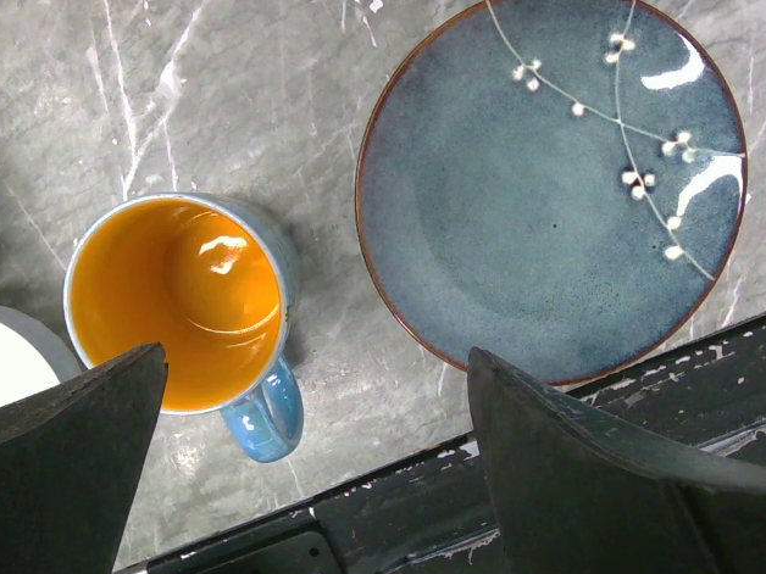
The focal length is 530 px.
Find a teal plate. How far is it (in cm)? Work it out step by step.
Location: (550, 188)
Opposite edges: (356, 191), (744, 191)
Apparent span = 744 - 356 = 388 px
Real span: about 21.1 cm
Depth = focal length * real span / apparent span = 530 * 21.1 / 388 = 28.8 cm
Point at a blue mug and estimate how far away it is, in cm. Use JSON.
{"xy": [183, 271], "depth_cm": 30.1}
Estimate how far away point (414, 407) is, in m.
0.328
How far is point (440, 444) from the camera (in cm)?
33.6
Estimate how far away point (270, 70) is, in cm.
29.3
